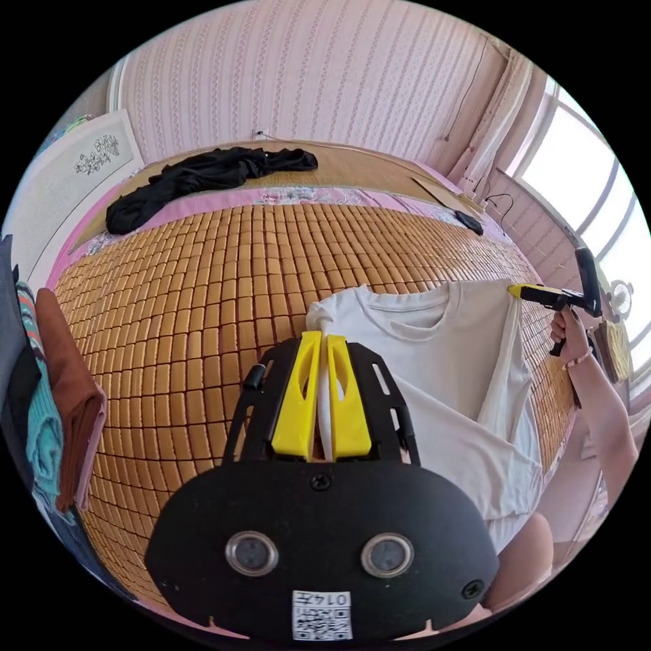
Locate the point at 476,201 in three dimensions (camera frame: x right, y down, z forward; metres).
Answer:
(1.043, -0.908, 0.890)

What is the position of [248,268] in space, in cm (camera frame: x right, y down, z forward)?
(-14.0, -11.3, 31.4)

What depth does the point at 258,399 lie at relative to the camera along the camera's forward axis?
76mm

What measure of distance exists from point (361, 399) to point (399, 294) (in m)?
0.311

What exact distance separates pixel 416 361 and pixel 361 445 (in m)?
0.271

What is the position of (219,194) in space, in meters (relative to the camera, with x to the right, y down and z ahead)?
(-0.329, -0.418, 0.437)

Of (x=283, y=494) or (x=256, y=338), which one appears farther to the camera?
(x=256, y=338)

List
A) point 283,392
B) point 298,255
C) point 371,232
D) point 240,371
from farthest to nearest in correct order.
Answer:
1. point 371,232
2. point 298,255
3. point 240,371
4. point 283,392

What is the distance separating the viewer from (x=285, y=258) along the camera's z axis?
342 mm

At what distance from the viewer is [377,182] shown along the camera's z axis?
2.149 ft

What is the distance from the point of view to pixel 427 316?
33.6cm

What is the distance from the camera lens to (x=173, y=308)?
254 millimetres

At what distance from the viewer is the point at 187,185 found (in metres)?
0.392

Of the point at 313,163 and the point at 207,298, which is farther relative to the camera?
the point at 313,163

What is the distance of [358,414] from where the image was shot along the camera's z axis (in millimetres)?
72

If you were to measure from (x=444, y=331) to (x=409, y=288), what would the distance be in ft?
0.368

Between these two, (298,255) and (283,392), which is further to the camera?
(298,255)

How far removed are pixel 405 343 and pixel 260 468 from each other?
0.997ft

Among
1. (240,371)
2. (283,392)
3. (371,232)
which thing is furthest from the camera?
(371,232)

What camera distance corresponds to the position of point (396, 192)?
2.084 feet

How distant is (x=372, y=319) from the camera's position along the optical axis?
12.08 inches

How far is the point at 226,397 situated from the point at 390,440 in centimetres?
22.0

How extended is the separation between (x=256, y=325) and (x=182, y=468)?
0.225 metres
